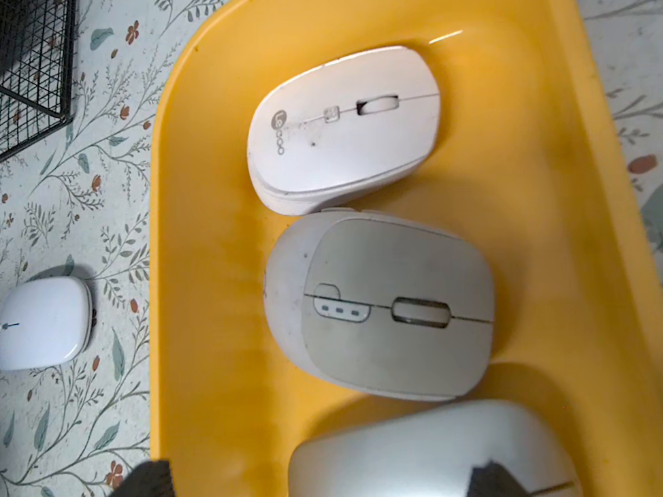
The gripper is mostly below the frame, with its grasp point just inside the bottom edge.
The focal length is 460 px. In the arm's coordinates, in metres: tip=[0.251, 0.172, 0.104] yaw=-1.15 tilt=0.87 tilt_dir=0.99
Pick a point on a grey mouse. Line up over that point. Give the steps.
Grey mouse: at (376, 479)
Spot straight below the gripper: (440, 433)
Gap right in the image: about -0.023 m
Gap up in the image: about -0.016 m
Image right, in the arm's axes = (cos(yaw), sin(yaw)) = (cos(-1.15), sin(-1.15)) = (0.408, -0.913)
Image up, in the arm's axes = (-sin(yaw), cos(yaw)) = (0.913, 0.408)
Move = gap right * image right + gap up * image up = -0.023 * (0.408, -0.913) + (-0.016) * (0.913, 0.408) = (-0.024, 0.014) m
Goal = tip + move = (0.251, 0.172) + (-0.024, 0.014) = (0.227, 0.186) m
Length of the move = sqrt((-0.024)^2 + 0.014^2) = 0.028 m
Lined up before the move (within 0.02 m)? 0.028 >= 0.02, so no
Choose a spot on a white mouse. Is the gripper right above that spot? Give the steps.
White mouse: at (345, 124)
Spot straight below the gripper: (440, 433)
Gap right in the image: about -0.033 m
Gap up in the image: about 0.109 m
Image right, in the arm's axes = (cos(yaw), sin(yaw)) = (cos(-1.15), sin(-1.15)) = (0.408, -0.913)
Image up, in the arm's axes = (-sin(yaw), cos(yaw)) = (0.913, 0.408)
Move = gap right * image right + gap up * image up = -0.033 * (0.408, -0.913) + 0.109 * (0.913, 0.408) = (0.086, 0.075) m
Goal = tip + move = (0.251, 0.172) + (0.086, 0.075) = (0.337, 0.247) m
Length of the move = sqrt(0.086^2 + 0.075^2) = 0.114 m
Lined up (within 0.02 m)? 0.114 >= 0.02, so no
